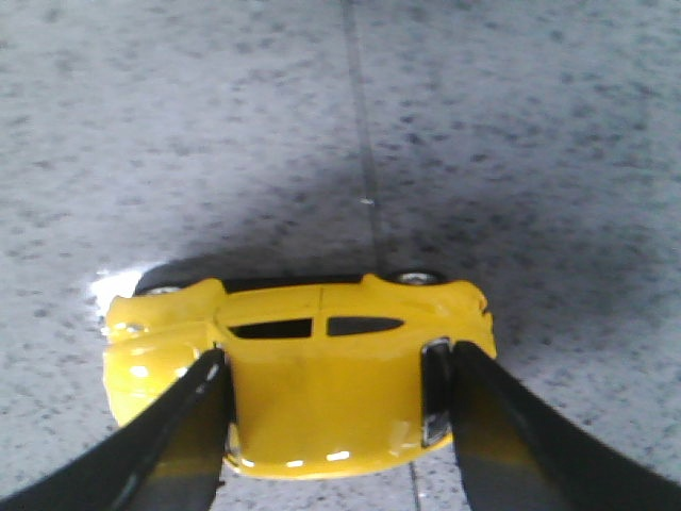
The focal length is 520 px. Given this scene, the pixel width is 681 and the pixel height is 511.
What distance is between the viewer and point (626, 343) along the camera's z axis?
15.5 centimetres

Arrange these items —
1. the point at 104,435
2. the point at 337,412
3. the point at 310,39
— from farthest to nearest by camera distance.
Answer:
the point at 104,435
the point at 310,39
the point at 337,412

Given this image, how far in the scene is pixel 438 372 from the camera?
11.3 cm

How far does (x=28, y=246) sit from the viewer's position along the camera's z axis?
0.148m

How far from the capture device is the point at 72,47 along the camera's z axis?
0.138 meters

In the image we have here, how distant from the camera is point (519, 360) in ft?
0.511

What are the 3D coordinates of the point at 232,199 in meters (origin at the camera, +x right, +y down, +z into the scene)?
(-0.029, -0.012, 0.146)

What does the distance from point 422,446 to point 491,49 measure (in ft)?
0.330

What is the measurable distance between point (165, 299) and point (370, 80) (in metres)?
0.078

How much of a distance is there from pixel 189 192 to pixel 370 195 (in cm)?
5.0

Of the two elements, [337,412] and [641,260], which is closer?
[337,412]

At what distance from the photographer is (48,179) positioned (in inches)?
5.68

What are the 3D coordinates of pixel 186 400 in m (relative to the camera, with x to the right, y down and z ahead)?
(-0.026, 0.027, 0.090)

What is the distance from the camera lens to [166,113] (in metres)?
0.141

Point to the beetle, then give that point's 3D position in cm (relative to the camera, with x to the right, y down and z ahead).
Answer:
[310, 395], at (-0.6, 3.1, 10.9)

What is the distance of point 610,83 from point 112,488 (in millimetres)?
145

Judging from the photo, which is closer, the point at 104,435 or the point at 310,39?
the point at 310,39

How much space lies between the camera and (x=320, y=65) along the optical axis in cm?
13.9
